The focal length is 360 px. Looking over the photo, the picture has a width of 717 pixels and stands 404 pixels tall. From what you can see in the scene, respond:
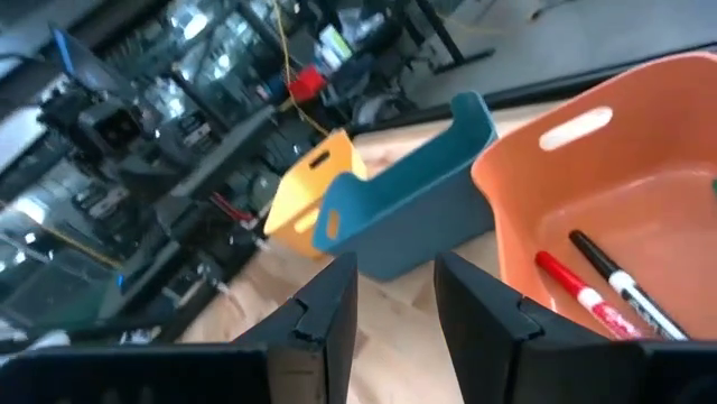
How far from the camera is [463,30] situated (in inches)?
153.71

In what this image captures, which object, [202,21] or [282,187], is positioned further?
[202,21]

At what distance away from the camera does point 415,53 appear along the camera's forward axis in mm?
3908

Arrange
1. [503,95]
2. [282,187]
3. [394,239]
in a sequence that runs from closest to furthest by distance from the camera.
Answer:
[394,239] → [503,95] → [282,187]

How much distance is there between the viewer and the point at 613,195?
0.264 meters

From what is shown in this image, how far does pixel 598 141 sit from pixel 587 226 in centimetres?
6.0

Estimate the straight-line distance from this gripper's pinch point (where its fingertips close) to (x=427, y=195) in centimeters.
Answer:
19.5

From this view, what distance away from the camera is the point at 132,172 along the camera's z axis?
0.405 m

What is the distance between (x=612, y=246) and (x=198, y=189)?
1044 mm

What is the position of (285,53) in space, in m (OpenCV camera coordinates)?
(-0.680, -1.265, 3.053)

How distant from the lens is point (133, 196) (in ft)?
1.380

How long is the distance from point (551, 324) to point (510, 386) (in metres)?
0.013

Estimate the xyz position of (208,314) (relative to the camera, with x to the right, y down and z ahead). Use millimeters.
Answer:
(-284, 201, 654)

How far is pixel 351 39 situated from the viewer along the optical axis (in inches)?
108.90

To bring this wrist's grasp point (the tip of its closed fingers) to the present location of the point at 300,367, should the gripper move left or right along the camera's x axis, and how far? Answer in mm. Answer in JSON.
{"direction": "left", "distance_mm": 19}

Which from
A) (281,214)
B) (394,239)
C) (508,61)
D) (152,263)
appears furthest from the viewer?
(508,61)

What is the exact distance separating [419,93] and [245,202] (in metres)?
2.032

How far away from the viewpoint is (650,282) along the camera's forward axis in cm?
20.9

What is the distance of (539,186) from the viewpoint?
27.9 cm

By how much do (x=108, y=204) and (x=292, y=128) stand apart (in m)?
3.416

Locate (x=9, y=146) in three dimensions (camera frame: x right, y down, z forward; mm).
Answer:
(-2383, -381, 2405)

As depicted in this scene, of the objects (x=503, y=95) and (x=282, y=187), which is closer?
(x=503, y=95)

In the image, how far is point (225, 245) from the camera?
714 mm

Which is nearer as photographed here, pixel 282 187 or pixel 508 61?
pixel 282 187

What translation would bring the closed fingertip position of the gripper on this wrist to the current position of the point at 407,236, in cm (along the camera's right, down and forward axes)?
(2.7, 1.1, 22.4)

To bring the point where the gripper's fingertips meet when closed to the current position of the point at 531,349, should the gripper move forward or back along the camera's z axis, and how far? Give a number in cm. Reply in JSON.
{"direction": "back", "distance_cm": 5.4}

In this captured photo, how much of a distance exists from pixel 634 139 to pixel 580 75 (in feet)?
0.520
